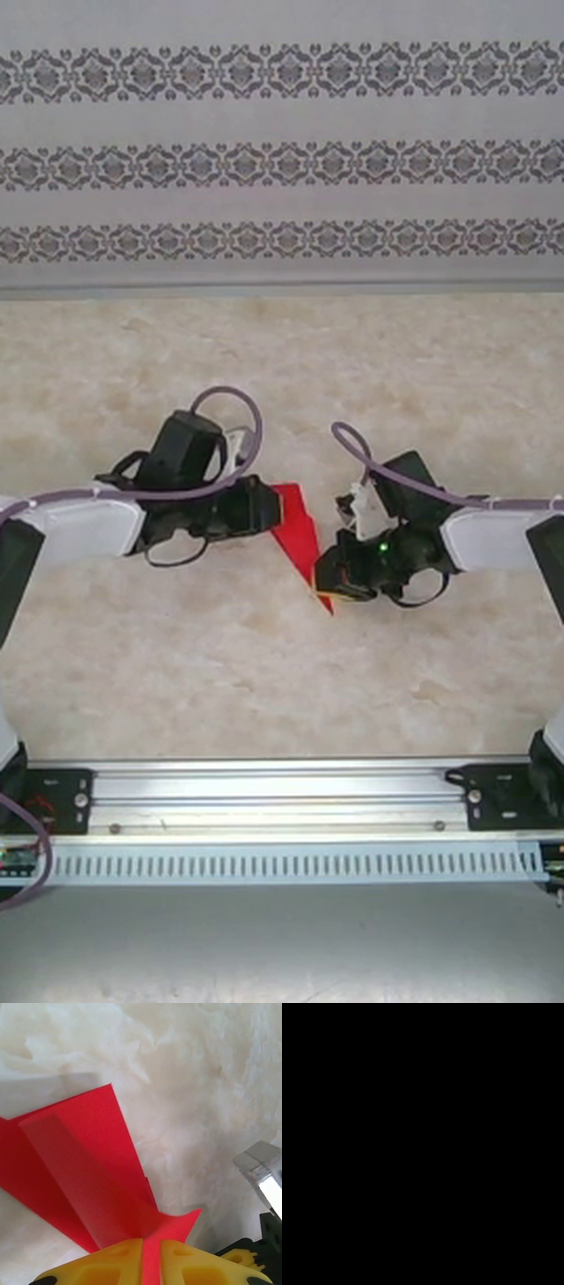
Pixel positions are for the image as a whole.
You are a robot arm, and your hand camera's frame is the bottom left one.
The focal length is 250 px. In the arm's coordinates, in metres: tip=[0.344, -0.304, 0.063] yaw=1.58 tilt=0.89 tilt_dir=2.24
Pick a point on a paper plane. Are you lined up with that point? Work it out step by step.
Paper plane: pixel (84, 1170)
Spot straight below the gripper: (96, 1232)
Error right in the image: about -0.006 m
Error up in the image: about 0.030 m
Image right, in the arm's axes = (cos(yaw), sin(yaw)) = (cos(1.58), sin(1.58)) = (-0.009, 1.000)
Image up, in the arm's axes = (-sin(yaw), cos(yaw)) = (-1.000, -0.009)
Move = error right * image right + error up * image up = -0.006 * (-0.009, 1.000) + 0.030 * (-1.000, -0.009) = (-0.030, -0.006) m
Target = tip + move = (0.344, -0.304) + (-0.030, -0.006) = (0.314, -0.310) m
Length of the move = sqrt((-0.030)^2 + (-0.006)^2) = 0.031 m
Lined up (within 0.02 m)? 0.031 >= 0.02, so no
